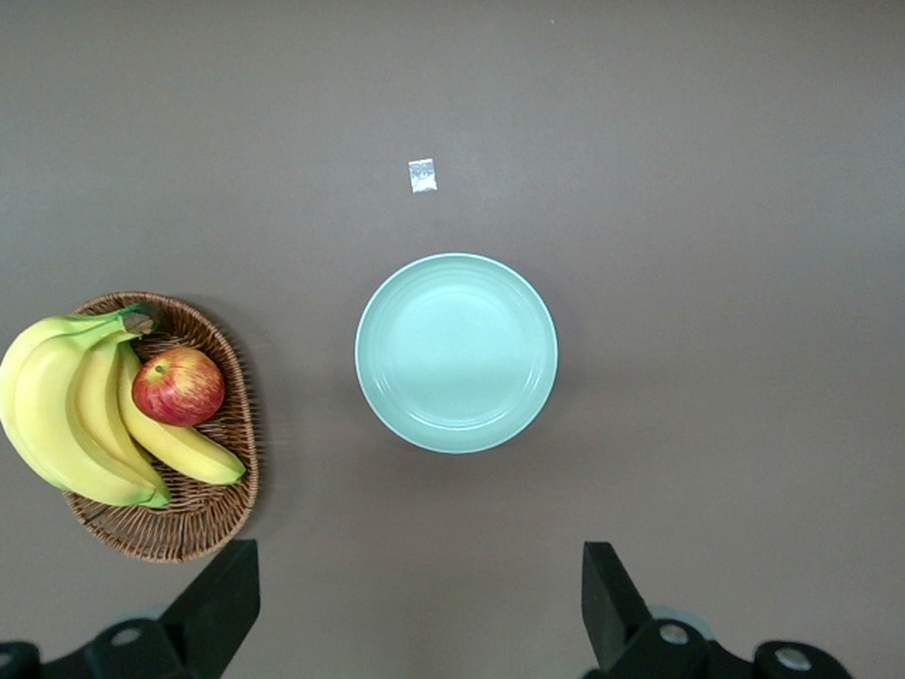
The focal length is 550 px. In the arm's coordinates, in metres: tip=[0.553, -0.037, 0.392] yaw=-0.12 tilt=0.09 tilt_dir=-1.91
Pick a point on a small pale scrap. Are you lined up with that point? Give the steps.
Small pale scrap: at (422, 176)
Where the gripper would land: (454, 339)
Offset right in the image: about -0.029 m
Offset up in the image: about 0.159 m
Image right, in the arm's axes = (cos(yaw), sin(yaw)) = (cos(-0.12), sin(-0.12)) = (0.993, -0.120)
Image up, in the arm's axes = (-sin(yaw), cos(yaw)) = (0.120, 0.993)
Move = offset right * image right + offset up * image up = -0.029 * (0.993, -0.120) + 0.159 * (0.120, 0.993) = (-0.010, 0.161) m
Goal = tip + move = (0.553, -0.037) + (-0.010, 0.161) = (0.543, 0.124) m
Distance to move = sqrt((-0.010)^2 + 0.161^2) = 0.161 m
Lined up (within 0.02 m)? 0.161 >= 0.02, so no
